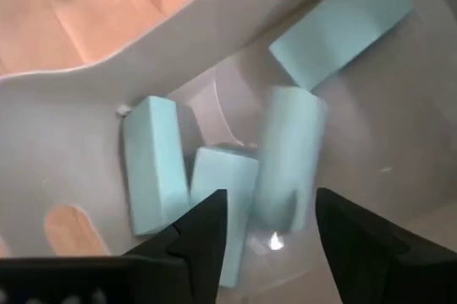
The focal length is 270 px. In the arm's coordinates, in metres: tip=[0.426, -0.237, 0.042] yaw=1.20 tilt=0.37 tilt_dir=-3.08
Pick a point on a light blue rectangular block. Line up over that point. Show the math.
Light blue rectangular block: at (295, 122)
Where the gripper would land: (276, 196)
Gap right in the picture ≈ 0.007 m
Gap up in the picture ≈ 0.031 m
Picture right, in the arm's axes = (cos(yaw), sin(yaw)) = (cos(1.20), sin(1.20)) = (0.362, 0.932)
Picture up, in the arm's axes = (-sin(yaw), cos(yaw)) = (-0.932, 0.362)
Move = gap right × picture right + gap up × picture up = 0.007 × (0.362, 0.932) + 0.031 × (-0.932, 0.362) = (-0.026, 0.018) m
New position = tip + move = (0.426, -0.237) + (-0.026, 0.018) = (0.400, -0.219) m
Length of the move = √((-0.026)² + 0.018²) = 0.032 m
Lined up before the move (within 0.02 m)? 0.032 ≥ 0.02, so no
